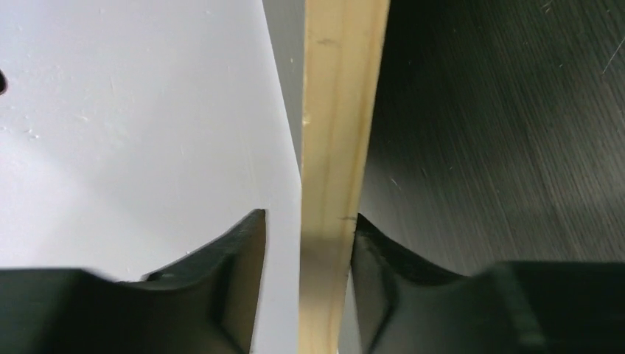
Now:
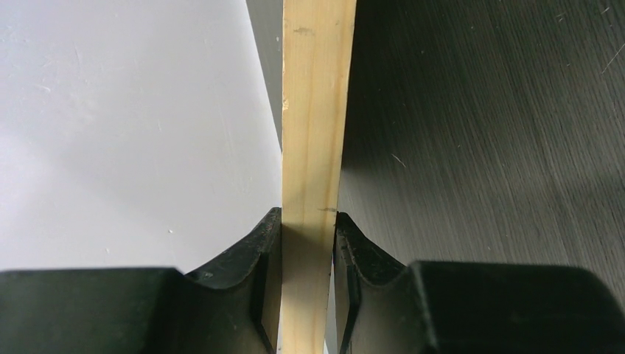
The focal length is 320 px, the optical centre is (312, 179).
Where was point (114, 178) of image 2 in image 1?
[138, 199]
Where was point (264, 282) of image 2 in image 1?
on the gripper
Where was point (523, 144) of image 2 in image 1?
[518, 165]
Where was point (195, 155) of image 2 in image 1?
[215, 177]
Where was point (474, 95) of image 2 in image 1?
[462, 108]
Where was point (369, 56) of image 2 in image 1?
hidden
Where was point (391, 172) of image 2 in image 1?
[390, 196]
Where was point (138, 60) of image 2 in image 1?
[165, 89]
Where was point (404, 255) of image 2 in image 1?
hidden
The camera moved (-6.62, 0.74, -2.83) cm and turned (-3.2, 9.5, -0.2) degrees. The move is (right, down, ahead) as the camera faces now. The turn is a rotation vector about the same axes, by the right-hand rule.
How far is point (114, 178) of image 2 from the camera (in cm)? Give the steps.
Same point in image 1: (138, 199)
Lens distortion: small
Corrected for the turn = (138, 199) rotated by (3.2, -9.5, 0.2) degrees = (62, 182)
Parallax in x = 62 - 114 = -52 px
Pixels from centre = 62 - 312 = -250 px
Depth = (focal length · move right - pixels from centre · move ahead) / parallax = (320 · (-6.62) - (-250) · (-2.83)) / (-52) = (-2118.4 - 707.5) / (-52) = -2825.9 / (-52) = 54.3 cm
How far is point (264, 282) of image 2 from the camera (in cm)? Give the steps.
Same point in image 1: it moves with the camera, so can't triangulate
Estimated depth ≈ 8.4 cm
